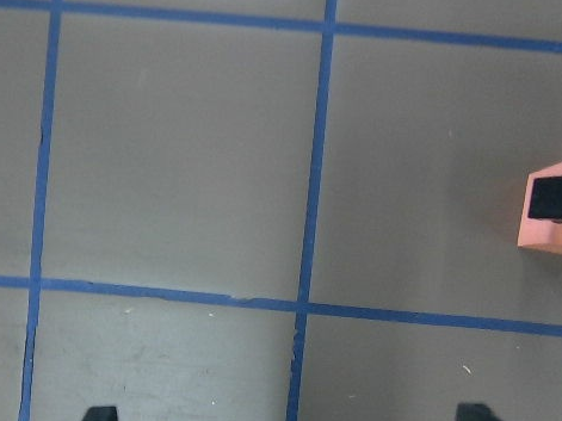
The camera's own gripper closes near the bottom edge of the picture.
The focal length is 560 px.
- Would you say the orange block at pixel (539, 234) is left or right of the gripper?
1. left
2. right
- 2.
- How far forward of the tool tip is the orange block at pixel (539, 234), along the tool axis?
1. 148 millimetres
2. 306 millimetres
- 2.
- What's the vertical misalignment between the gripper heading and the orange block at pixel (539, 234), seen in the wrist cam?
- 14 millimetres up
